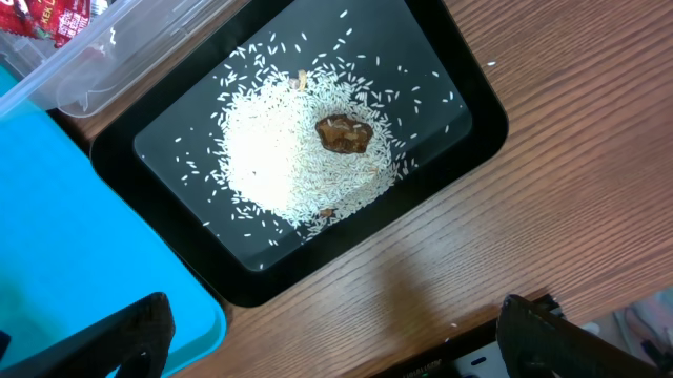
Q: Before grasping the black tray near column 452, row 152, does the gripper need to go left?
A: no
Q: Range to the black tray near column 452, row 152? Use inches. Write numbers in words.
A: eleven inches
